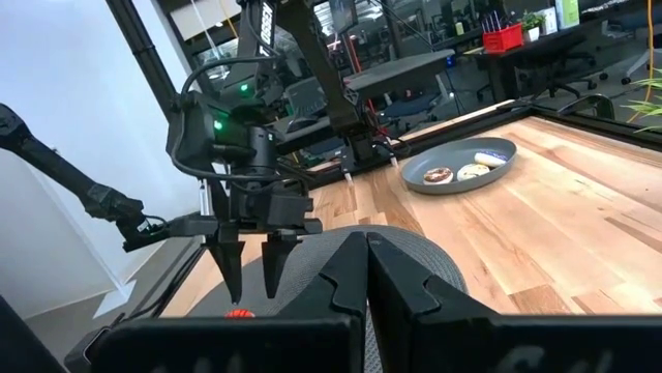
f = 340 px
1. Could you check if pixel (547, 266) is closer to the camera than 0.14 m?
no
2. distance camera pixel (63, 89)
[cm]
Depth: 252.7 cm.
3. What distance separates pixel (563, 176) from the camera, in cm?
Approximately 45.5 cm.
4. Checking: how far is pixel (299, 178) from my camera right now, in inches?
Pixel (299, 178) sits about 30.3 in away.
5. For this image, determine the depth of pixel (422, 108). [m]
3.178 m from the camera.
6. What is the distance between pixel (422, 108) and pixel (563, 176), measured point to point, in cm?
I get 286.7 cm.
